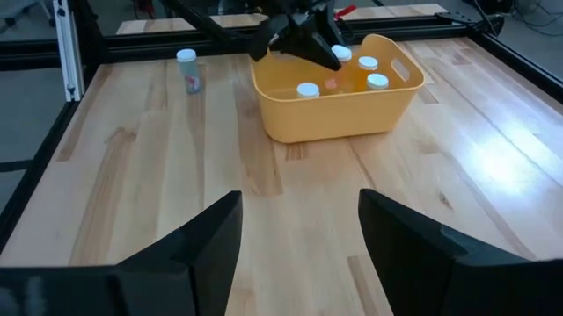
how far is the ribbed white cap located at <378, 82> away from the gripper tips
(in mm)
288
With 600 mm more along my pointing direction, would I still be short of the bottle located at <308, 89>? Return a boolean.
False
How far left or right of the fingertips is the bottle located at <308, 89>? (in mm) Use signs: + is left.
-22
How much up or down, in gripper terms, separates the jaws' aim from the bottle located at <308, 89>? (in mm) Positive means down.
-11
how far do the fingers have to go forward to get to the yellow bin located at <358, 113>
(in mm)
233
